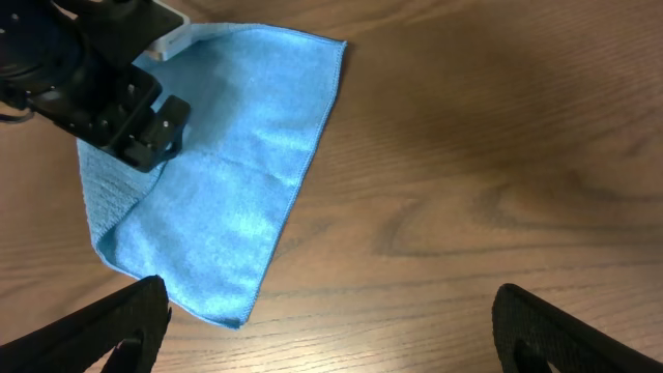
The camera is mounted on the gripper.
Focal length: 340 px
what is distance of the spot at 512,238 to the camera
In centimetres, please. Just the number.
28.7
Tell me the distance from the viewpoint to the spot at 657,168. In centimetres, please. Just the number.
28.1
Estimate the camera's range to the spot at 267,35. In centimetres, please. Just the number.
35.7
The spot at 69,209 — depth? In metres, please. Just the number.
0.357
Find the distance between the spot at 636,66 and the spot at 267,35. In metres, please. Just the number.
0.350
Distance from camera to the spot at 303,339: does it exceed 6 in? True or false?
True
